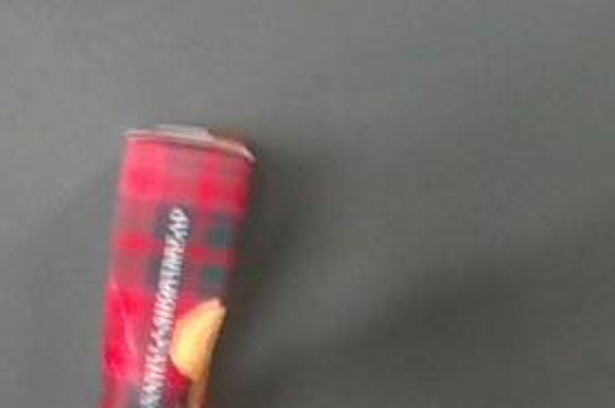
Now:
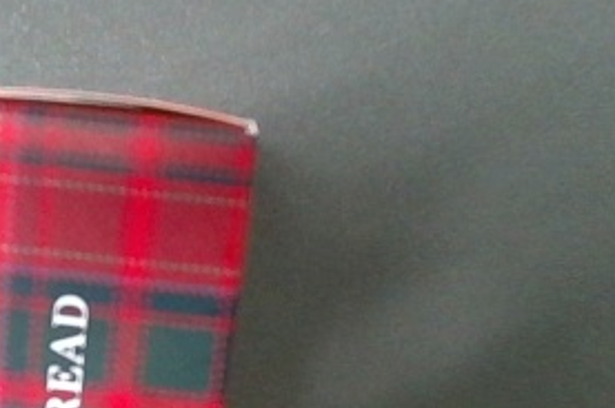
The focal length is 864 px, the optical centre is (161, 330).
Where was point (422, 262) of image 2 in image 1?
[334, 210]
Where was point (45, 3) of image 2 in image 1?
[141, 62]
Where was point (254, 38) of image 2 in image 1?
[250, 86]
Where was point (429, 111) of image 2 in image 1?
[341, 130]
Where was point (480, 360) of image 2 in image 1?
[362, 264]
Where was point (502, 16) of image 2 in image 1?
[381, 82]
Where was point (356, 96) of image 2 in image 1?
[303, 120]
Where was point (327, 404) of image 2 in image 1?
[279, 284]
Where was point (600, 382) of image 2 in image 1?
[426, 279]
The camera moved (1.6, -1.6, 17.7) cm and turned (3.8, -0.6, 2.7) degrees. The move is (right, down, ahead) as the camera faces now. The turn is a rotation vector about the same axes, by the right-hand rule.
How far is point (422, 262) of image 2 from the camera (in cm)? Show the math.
Match in image 1: (334, 210)
Lens distortion: small
Corrected for the turn = (334, 210) rotated by (-3.8, 0.6, -2.7) degrees = (338, 260)
Shift in x = 338 - 422 = -84 px
Pixels from centre = 338 - 161 = 177 px
Depth = (focal length · move right - pixels from centre · move ahead) / shift = (864 · 1.6 - 177 · 17.7) / (-84) = (1382.4 - 3132.9) / (-84) = -1750.5 / (-84) = 20.8 cm
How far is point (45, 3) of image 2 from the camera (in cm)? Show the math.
Match in image 1: (141, 62)
Lens distortion: small
Corrected for the turn = (141, 62) rotated by (-3.8, 0.6, -2.7) degrees = (139, 125)
Shift in y = 125 - 3 = 122 px
Pixels from centre = 125 - 330 = -205 px
Depth = (focal length · move down - pixels from centre · move ahead) / shift = (864 · (-1.6) - (-205) · 17.7) / 122 = (-1382.4 - (-3628.5)) / 122 = 2246.1 / 122 = 18.4 cm
